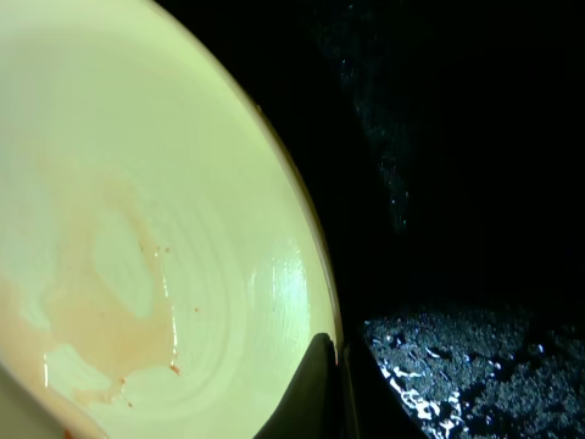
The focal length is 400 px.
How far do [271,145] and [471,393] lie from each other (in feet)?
0.269

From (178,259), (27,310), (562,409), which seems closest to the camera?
(562,409)

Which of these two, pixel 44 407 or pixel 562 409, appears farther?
pixel 44 407

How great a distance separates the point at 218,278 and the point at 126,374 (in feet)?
0.185

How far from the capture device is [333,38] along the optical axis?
91 mm

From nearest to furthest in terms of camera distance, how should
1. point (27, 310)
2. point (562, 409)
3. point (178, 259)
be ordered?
point (562, 409), point (178, 259), point (27, 310)

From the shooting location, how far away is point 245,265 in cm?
10.8

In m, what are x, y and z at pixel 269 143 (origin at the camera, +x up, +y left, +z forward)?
(0.019, 0.005, 0.097)

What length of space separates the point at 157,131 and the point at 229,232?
0.033m

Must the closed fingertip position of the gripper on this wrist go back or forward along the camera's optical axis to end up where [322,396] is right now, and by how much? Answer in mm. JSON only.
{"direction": "back", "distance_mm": 29}

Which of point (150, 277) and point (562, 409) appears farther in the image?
point (150, 277)

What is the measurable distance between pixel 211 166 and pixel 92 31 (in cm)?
4.9

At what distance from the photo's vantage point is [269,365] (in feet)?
0.370

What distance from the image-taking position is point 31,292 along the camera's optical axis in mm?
147

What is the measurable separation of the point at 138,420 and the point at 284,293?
81 millimetres

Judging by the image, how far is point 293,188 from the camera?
97mm

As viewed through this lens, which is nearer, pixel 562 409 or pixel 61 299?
pixel 562 409

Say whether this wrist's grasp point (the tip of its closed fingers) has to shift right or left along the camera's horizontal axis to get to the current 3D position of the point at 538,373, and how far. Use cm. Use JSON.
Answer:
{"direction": "right", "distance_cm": 5.2}

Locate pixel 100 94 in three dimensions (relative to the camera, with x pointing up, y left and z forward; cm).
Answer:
(3.5, 5.3, 11.5)

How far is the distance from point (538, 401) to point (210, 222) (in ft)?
0.314

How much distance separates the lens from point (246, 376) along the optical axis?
117 mm

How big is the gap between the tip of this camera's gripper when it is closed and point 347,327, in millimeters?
16

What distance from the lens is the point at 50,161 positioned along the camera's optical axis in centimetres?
12.8

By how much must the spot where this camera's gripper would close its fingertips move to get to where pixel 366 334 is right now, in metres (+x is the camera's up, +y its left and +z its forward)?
(0.003, -0.012, 0.013)

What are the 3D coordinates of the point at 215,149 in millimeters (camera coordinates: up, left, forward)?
(18, 20, 104)

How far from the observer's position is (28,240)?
5.55 inches

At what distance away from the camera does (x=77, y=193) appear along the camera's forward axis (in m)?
0.127
